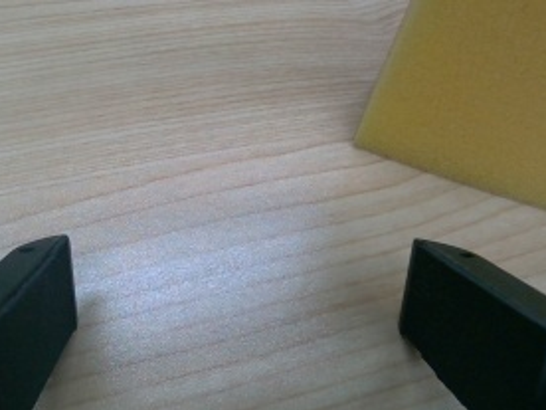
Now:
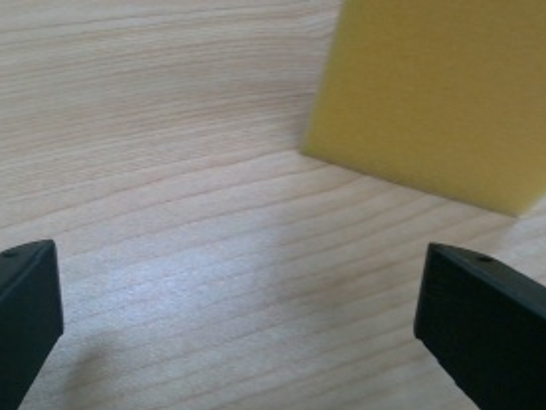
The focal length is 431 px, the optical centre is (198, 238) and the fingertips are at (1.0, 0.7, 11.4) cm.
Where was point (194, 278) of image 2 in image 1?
[237, 278]
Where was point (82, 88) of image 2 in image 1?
[116, 67]
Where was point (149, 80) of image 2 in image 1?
[188, 61]
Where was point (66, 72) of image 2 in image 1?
[99, 49]
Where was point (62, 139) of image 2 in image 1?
[94, 121]
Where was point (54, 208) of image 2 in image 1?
[85, 196]
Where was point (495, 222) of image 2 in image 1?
out of view
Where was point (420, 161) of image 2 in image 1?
[492, 160]
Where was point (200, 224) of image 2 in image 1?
[244, 220]
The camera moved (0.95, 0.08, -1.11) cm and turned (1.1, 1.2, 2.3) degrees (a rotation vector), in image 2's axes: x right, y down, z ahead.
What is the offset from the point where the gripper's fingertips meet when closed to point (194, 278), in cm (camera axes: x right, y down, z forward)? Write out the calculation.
Same point in image 1: (237, 278)
Lens distortion: small
Without the rotation = (237, 278) rotated by (-1.1, -1.2, -2.3) degrees = (230, 285)
Disparity in x = 230 - 194 = 36 px
Pixels from centre = 230 - 198 = 32 px
Depth = (focal length * move right - pixels from centre * move ahead) / disparity = (431 * 0.95 - 32 * (-1.11)) / 36 = (409.45 - (-35.52)) / 36 = 444.97 / 36 = 12.4 cm
Right of the camera = (x - centre x) * depth / focal length = (194 - 198) * 12.4 / 431 = -0.1 cm
Down from the camera = (y - centre y) * depth / focal length = (278 - 238) * 12.4 / 431 = 1.2 cm
From the fingertips = (right, down, depth) - fingertips = (-0.1, 1.2, 12.4) - (1.0, 0.7, 11.4) = (-1.1, 0.5, 1.0) cm
Is that point where the fingertips would close? maybe
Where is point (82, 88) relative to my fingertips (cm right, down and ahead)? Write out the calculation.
Same point in image 1: (116, 67)
Lens distortion: small
Without the rotation = (116, 67) rotated by (-1.1, -1.2, -2.3) degrees = (101, 79)
Disparity in x = 101 - 82 = 19 px
Pixels from centre = 101 - 198 = -97 px
Depth = (focal length * move right - pixels from centre * move ahead) / disparity = (431 * 0.95 - (-97) * (-1.11)) / 19 = (409.45 - 107.67) / 19 = 301.78 / 19 = 15.9 cm
Right of the camera = (x - centre x) * depth / focal length = (82 - 198) * 15.9 / 431 = -4.3 cm
Down from the camera = (y - centre y) * depth / focal length = (88 - 238) * 15.9 / 431 = -5.5 cm
From the fingertips = (right, down, depth) - fingertips = (-4.3, -5.5, 15.9) - (1.0, 0.7, 11.4) = (-5.3, -6.2, 4.5) cm
Is that point where the fingertips would close? no
